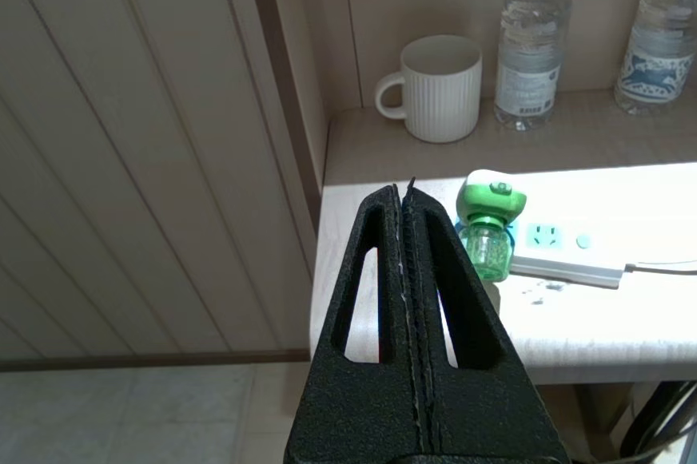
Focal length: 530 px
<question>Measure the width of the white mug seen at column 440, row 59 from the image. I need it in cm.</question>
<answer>Approximately 11.4 centimeters</answer>
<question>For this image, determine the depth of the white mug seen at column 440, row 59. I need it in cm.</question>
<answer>Approximately 60.8 centimeters</answer>
